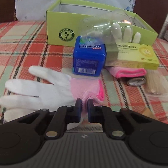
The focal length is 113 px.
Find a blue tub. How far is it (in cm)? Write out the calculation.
Location: (89, 61)
Edges: (73, 54), (105, 60)
Size in the image = sqrt((105 - 73)^2 + (60 - 54)^2) = 33 px
Real size ≈ 5.4 cm
Depth = focal length * real size / size in the image = 113 * 5.4 / 33 = 18.5 cm
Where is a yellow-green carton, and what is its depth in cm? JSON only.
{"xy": [134, 58], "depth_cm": 20.5}
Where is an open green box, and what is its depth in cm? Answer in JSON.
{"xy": [71, 32], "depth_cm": 23.6}
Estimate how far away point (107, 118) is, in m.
0.079
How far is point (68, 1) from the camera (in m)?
0.308
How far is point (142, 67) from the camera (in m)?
0.205
